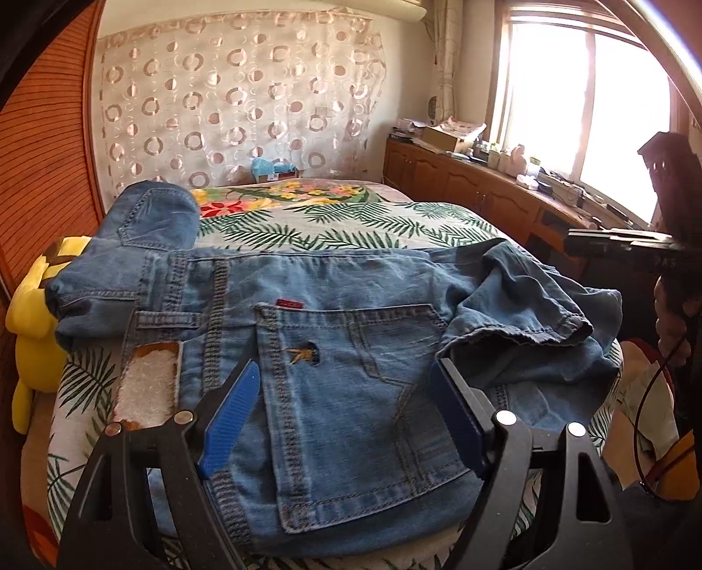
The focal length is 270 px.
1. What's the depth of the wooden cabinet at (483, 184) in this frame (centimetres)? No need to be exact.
about 137 cm
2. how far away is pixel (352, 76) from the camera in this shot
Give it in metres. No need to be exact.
about 1.59 m
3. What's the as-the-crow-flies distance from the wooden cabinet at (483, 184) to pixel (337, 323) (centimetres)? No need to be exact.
about 159 cm
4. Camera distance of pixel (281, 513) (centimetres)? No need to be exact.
about 10 cm
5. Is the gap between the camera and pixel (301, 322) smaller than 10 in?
yes
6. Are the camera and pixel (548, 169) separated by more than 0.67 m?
yes
